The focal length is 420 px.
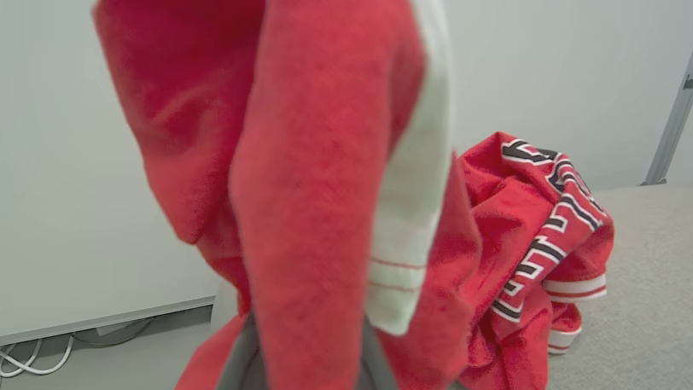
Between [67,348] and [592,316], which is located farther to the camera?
[67,348]

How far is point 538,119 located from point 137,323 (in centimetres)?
96.0

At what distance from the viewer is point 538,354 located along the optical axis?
0.800 ft

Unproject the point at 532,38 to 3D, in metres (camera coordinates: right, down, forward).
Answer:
(0.360, -0.303, 0.874)

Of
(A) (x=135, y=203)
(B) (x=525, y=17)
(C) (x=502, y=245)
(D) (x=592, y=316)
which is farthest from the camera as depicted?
(B) (x=525, y=17)

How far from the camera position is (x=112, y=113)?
622 millimetres

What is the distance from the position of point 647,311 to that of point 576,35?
0.73 metres

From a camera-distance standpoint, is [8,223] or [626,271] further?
[8,223]

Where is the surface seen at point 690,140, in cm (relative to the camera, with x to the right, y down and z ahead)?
(93.0, -14.7, 119.9)

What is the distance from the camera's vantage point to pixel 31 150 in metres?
0.59

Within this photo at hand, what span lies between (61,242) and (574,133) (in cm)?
109.8

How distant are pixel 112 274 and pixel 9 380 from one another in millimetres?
270

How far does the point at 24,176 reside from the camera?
59.8 cm

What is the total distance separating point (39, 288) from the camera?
26.11 inches

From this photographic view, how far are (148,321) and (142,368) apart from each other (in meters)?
0.12

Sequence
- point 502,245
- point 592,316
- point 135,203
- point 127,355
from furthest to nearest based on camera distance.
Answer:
1. point 127,355
2. point 135,203
3. point 592,316
4. point 502,245

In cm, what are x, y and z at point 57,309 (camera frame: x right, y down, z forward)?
(-51.9, 20.3, 68.9)

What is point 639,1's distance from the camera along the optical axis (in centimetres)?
95.4

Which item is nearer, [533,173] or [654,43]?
[533,173]

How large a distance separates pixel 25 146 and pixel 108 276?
0.26 metres

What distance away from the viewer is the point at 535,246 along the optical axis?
243mm

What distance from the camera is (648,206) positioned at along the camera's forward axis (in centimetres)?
57.5

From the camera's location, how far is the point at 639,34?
3.258 ft
